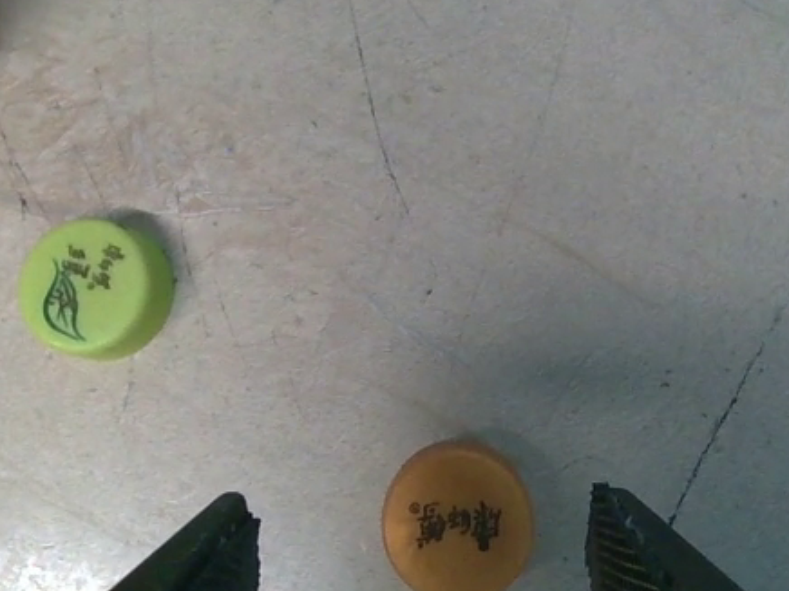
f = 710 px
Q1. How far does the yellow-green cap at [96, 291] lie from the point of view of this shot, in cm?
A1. 14.7 centimeters.

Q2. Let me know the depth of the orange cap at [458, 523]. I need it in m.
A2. About 0.133 meters.

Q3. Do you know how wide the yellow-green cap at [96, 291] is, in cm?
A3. 3.2 centimeters, roughly.

